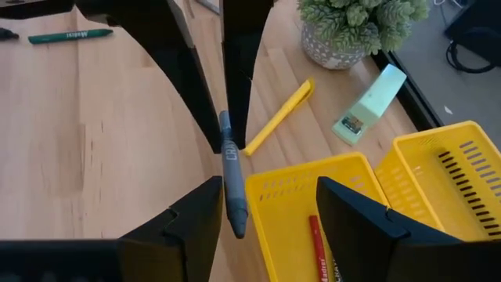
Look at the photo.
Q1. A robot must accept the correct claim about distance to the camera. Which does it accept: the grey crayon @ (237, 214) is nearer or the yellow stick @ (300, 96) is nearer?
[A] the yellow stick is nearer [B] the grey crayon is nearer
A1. B

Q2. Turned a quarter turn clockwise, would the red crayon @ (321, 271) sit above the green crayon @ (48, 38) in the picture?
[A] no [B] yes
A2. A

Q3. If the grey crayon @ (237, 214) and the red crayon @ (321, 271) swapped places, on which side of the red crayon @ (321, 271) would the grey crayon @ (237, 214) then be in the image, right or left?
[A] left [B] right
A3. B

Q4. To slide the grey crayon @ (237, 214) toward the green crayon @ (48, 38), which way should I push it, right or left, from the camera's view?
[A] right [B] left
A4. B

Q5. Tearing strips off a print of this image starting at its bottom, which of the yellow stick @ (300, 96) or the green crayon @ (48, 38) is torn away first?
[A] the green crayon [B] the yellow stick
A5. B

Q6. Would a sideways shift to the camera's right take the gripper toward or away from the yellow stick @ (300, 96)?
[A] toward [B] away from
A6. A

